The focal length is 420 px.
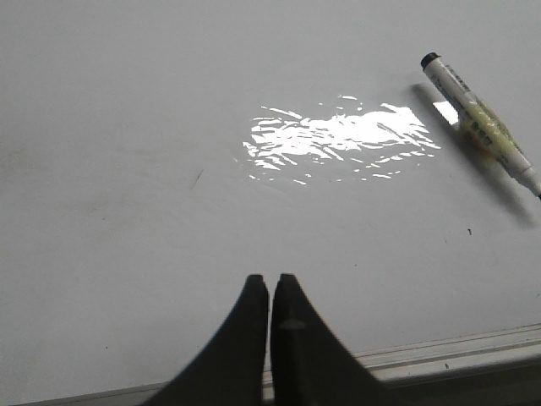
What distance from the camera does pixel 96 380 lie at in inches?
9.97

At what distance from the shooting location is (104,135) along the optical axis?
31.6cm

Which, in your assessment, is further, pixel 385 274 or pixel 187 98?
pixel 187 98

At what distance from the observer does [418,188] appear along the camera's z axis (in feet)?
0.975

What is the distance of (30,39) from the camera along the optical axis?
35.0cm

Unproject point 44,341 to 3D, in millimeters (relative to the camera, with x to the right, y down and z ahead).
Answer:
(-140, 96, 261)

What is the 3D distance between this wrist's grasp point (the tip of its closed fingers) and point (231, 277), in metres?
0.163

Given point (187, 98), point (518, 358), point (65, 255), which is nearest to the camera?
point (518, 358)

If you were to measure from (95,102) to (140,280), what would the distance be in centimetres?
14.6

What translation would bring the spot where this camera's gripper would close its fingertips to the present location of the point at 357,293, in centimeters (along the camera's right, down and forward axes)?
(5.6, 3.7, 15.4)

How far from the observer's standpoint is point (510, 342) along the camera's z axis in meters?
0.257

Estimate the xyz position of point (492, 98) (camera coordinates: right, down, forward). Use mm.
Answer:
(171, -68, 325)

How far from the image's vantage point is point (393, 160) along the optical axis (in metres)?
0.306

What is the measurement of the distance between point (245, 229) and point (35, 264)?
5.53 inches

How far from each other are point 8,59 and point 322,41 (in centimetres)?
25.7

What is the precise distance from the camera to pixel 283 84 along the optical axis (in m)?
0.334

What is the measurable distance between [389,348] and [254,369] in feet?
0.699

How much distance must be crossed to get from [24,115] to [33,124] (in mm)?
12

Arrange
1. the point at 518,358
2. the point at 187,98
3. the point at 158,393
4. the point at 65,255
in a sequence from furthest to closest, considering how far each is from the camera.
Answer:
the point at 187,98, the point at 65,255, the point at 518,358, the point at 158,393

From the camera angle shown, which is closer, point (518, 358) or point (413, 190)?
point (518, 358)

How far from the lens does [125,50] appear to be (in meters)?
0.346

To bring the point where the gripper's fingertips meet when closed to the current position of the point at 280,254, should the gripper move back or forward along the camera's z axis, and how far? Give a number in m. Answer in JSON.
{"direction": "forward", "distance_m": 0.164}

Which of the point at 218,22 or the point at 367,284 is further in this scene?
the point at 218,22

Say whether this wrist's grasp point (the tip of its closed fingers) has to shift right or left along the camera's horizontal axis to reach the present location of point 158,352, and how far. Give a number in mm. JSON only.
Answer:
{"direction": "left", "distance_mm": 69}

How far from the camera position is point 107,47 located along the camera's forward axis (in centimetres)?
34.7

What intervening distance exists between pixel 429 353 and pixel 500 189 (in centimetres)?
12.6

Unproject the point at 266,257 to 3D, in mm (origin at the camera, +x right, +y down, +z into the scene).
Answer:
(-3, 48, 280)
